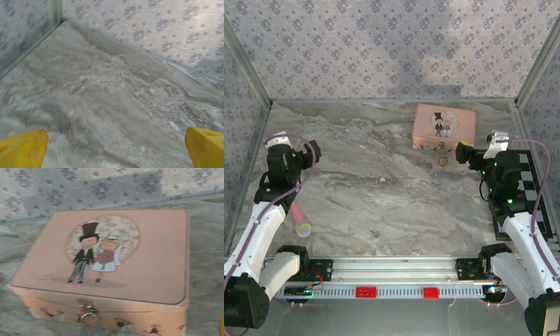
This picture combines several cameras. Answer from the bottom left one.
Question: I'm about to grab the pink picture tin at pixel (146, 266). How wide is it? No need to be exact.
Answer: 24 centimetres

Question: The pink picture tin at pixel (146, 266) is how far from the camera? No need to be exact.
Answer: 32 centimetres

